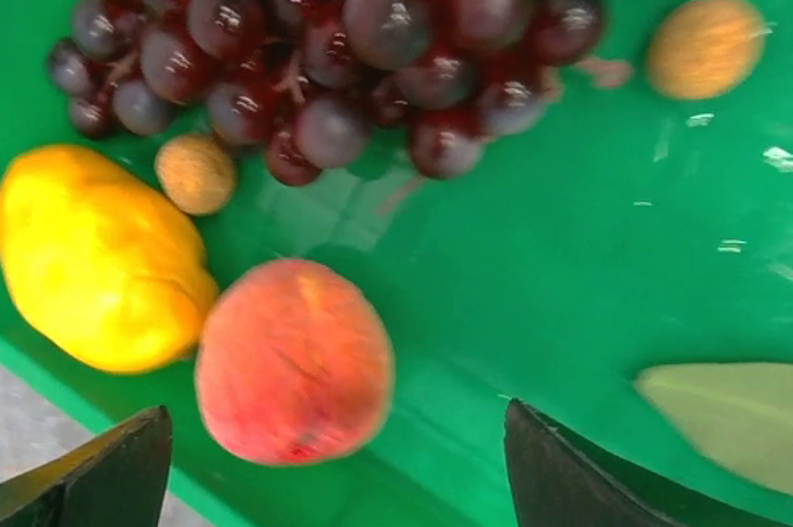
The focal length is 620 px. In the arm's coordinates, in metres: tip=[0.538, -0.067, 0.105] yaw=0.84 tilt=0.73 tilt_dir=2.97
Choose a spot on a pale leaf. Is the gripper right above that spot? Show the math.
Pale leaf: at (762, 418)
Where the gripper would land: (437, 337)
Gap right in the picture ≈ 0.100 m
Gap up in the picture ≈ -0.015 m
Picture right, in the arm's axes = (cos(yaw), sin(yaw)) = (cos(0.84), sin(0.84)) = (0.667, 0.745)
Picture up, in the arm's axes = (-sin(yaw), cos(yaw)) = (-0.745, 0.667)
Move = gap right · picture right + gap up · picture up = 0.100 · (0.667, 0.745) + (-0.015) · (-0.745, 0.667) = (0.078, 0.064) m
New position = tip + move = (0.538, -0.067) + (0.078, 0.064) = (0.616, -0.003) m
Length of the move = √(0.078² + 0.064²) = 0.101 m
Lined up (within 0.02 m)? 0.101 ≥ 0.02, so no
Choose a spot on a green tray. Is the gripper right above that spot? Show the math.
Green tray: at (588, 276)
Where the gripper would land: (437, 337)
Gap right in the picture ≈ 0.048 m
Gap up in the picture ≈ 0.024 m
Picture right, in the arm's axes = (cos(yaw), sin(yaw)) = (cos(0.84), sin(0.84)) = (0.667, 0.745)
Picture up, in the arm's axes = (-sin(yaw), cos(yaw)) = (-0.745, 0.667)
Move = gap right · picture right + gap up · picture up = 0.048 · (0.667, 0.745) + 0.024 · (-0.745, 0.667) = (0.014, 0.052) m
New position = tip + move = (0.538, -0.067) + (0.014, 0.052) = (0.552, -0.015) m
Length of the move = √(0.014² + 0.052²) = 0.054 m
Lined up (within 0.02 m)? 0.054 ≥ 0.02, so no
